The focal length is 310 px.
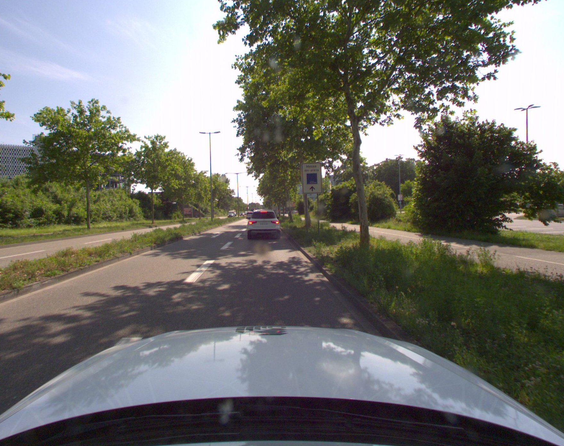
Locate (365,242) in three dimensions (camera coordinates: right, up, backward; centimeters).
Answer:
(279, -66, -1088)

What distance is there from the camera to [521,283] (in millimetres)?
5784

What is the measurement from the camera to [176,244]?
14.5 m

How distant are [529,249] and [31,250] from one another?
19717 millimetres

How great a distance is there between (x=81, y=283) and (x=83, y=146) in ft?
63.7

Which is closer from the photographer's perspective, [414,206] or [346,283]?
[346,283]

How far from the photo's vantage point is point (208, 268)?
8257 mm

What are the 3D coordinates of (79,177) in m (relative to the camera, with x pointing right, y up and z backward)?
(-16.51, 3.60, -23.70)

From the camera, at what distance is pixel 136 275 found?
7.35 meters

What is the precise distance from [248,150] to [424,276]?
19.4 metres

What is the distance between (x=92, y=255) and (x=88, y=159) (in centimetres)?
2158

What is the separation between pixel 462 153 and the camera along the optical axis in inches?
671

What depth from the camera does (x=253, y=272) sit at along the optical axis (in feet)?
25.0

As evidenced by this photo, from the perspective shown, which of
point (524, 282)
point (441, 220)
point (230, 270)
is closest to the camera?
point (524, 282)

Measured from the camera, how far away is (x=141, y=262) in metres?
9.41

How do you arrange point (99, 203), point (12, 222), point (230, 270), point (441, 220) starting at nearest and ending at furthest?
point (230, 270), point (441, 220), point (12, 222), point (99, 203)

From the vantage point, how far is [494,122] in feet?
54.9

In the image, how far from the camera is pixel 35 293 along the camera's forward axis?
5.73 m

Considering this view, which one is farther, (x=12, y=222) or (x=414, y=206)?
(x=12, y=222)

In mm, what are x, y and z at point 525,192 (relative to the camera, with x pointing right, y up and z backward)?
(12038, 1553, -16492)

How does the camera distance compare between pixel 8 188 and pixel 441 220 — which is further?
pixel 8 188

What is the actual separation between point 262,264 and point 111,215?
1900 inches

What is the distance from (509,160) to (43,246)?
23728 millimetres
